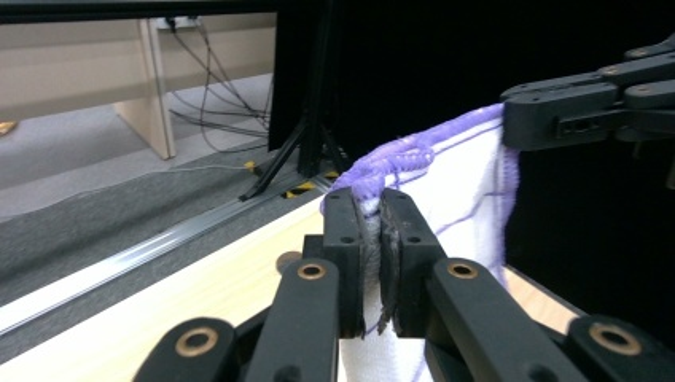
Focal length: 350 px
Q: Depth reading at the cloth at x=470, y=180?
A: 13.4 cm
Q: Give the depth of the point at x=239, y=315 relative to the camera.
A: 40.5 cm
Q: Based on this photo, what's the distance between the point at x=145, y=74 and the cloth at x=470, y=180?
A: 154.0 cm
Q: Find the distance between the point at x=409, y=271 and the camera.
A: 7.6 cm
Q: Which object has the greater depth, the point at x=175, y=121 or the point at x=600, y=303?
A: The point at x=175, y=121
